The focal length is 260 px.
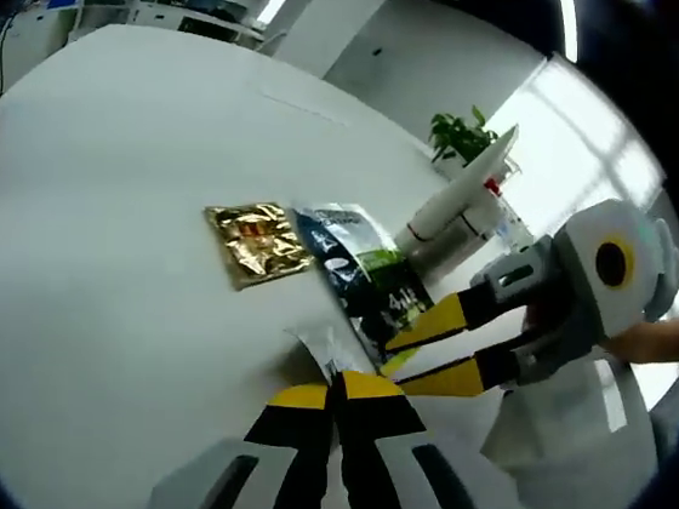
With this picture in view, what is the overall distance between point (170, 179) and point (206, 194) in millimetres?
31

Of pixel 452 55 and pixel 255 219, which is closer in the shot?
pixel 255 219

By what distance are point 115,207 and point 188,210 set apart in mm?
52

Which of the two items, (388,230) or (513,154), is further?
(513,154)

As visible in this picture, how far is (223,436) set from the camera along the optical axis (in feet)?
0.271

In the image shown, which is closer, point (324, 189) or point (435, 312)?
point (435, 312)

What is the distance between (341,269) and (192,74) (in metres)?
0.391

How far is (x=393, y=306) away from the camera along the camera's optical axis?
0.207 m

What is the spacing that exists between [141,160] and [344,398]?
20.3cm

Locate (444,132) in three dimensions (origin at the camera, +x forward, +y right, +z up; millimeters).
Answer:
(955, 459, 523)

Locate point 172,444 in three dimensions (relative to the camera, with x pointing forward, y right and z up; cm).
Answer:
(6.7, -6.7, -7.9)

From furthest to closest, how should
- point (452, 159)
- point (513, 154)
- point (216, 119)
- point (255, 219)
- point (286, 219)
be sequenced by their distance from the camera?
point (513, 154)
point (452, 159)
point (216, 119)
point (286, 219)
point (255, 219)

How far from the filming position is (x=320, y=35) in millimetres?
2026

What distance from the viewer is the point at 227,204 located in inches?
6.77

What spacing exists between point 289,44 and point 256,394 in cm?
298.2

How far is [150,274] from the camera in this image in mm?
107

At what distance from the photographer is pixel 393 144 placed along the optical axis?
0.728 m

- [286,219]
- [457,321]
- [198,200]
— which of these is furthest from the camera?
[286,219]

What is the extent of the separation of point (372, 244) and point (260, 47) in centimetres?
177.9

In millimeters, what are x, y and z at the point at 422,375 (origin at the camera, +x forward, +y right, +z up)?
(118, 44, -62)

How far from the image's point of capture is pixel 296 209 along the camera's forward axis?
214 millimetres

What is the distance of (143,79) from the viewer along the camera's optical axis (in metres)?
0.203

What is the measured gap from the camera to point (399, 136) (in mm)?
962
